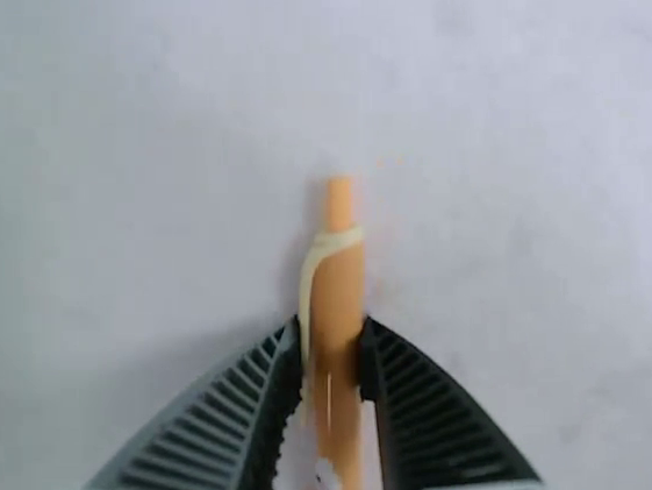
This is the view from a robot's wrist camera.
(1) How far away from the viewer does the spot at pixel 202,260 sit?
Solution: Approx. 12.8 cm
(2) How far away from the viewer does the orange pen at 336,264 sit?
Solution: Approx. 12.6 cm
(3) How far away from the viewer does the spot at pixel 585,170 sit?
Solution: Approx. 12.1 cm
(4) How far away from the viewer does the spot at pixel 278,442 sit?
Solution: Approx. 10.7 cm
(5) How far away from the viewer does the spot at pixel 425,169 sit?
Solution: Approx. 12.1 cm
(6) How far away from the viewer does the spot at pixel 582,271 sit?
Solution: Approx. 12.8 cm
